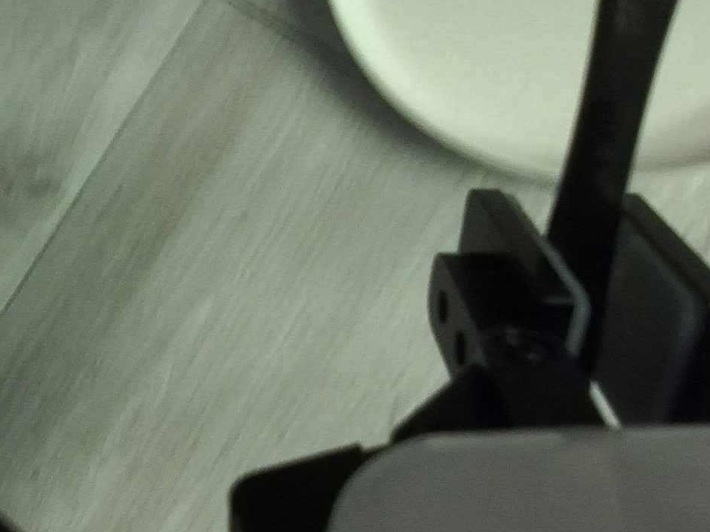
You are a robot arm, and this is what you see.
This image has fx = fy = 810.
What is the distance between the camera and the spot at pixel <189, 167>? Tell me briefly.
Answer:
Looking through the camera, the spot at pixel <189, 167> is about 15.6 inches away.
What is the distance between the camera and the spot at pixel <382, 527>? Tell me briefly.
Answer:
Looking through the camera, the spot at pixel <382, 527> is about 3.0 inches away.
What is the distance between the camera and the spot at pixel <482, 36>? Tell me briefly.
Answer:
Looking through the camera, the spot at pixel <482, 36> is about 14.8 inches away.
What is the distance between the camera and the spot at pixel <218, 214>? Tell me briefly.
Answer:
Looking through the camera, the spot at pixel <218, 214> is about 15.5 inches away.
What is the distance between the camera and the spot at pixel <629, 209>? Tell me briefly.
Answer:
Looking through the camera, the spot at pixel <629, 209> is about 6.0 inches away.
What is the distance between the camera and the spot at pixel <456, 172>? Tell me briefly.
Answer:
Looking through the camera, the spot at pixel <456, 172> is about 14.9 inches away.
